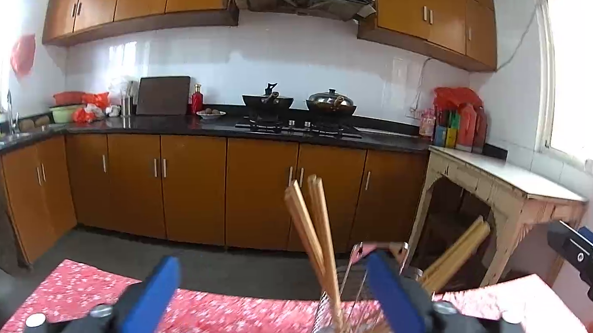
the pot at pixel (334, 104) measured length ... 0.29 m
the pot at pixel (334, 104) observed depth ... 1.46 m
